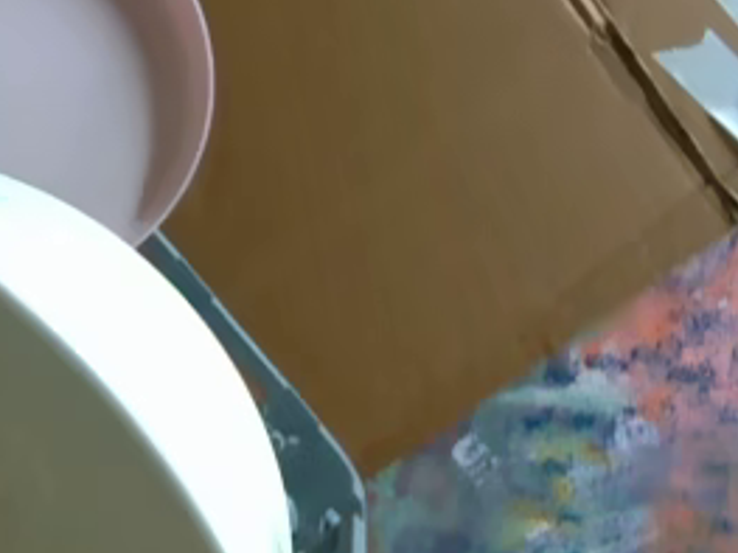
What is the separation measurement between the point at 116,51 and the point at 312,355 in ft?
1.661

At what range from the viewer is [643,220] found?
2.796 feet

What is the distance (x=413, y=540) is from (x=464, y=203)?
13.47 inches

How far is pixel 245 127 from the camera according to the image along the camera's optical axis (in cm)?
82.2

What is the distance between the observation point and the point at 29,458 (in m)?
0.117

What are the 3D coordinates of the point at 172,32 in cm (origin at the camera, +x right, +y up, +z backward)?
(-8.6, 10.6, -39.4)

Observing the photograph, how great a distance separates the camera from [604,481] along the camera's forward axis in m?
0.911

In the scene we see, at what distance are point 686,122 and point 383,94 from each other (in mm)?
268

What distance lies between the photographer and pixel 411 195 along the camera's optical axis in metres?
0.839

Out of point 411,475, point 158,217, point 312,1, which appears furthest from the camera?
point 411,475

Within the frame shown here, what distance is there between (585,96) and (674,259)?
0.171 m

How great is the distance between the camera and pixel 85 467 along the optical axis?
0.115 metres

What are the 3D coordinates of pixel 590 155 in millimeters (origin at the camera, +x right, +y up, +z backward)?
(195, 107, -838)

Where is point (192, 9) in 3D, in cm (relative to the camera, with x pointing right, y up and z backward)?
(-7.7, 11.5, -39.0)

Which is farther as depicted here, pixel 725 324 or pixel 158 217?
pixel 725 324

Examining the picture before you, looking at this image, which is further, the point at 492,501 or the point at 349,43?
the point at 492,501

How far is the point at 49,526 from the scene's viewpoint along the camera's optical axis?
4.68 inches

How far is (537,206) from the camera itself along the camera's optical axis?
0.846 meters

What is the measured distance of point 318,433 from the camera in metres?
0.532

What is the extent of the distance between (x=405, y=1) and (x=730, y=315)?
418mm

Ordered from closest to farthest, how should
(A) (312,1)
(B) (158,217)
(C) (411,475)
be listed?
1. (B) (158,217)
2. (A) (312,1)
3. (C) (411,475)

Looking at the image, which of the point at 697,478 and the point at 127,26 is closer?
the point at 127,26

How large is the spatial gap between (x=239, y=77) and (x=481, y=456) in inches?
16.85
